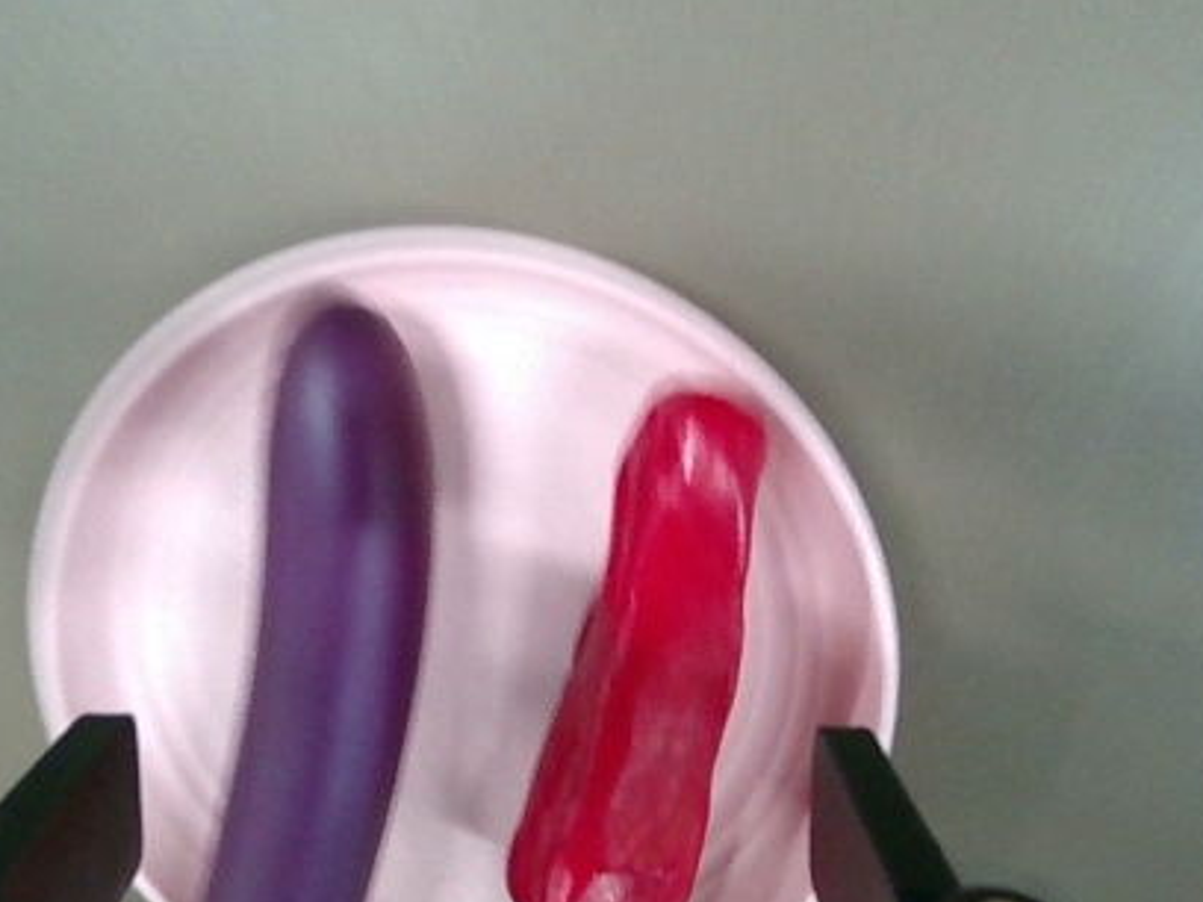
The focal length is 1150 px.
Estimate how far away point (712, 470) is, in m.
0.224
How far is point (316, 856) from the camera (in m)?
0.240
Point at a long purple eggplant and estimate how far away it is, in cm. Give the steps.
Pixel: (352, 493)
Opposite edges: (255, 676), (409, 702)
Apparent span = √((409 − 255)² + (702 − 676)²) = 156 px
True span ≈ 3.3 cm
Depth = focal length × true span / apparent span = 1150 × 3.3 / 156 = 24.3 cm
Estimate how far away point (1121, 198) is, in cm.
25.0
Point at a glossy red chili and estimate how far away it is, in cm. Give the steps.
Pixel: (608, 844)
Opposite edges: (558, 705), (718, 747)
Apparent span = √((718 − 558)² + (747 − 705)²) = 165 px
True span ≈ 3.5 cm
Depth = focal length × true span / apparent span = 1150 × 3.5 / 165 = 24.4 cm
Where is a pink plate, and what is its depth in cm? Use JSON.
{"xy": [544, 346], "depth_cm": 26.3}
